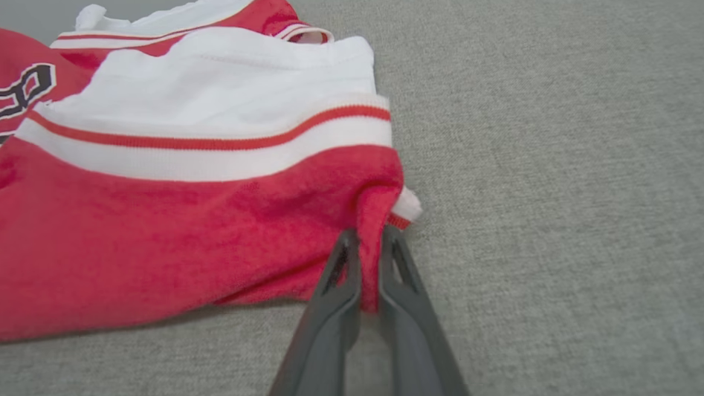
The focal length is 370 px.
From the camera, how far is the red-and-white shirt at [111, 235] (centimeters)? A rough figure will do. -> 12 cm
What distance separates the spot at pixel [144, 211] from the camera (centimeters)? A rough figure will do. -> 12 cm
What distance separates the spot at pixel [430, 100] from the red-and-white shirt at [111, 235] (centimeters)? A rough figure will do. -> 13 cm
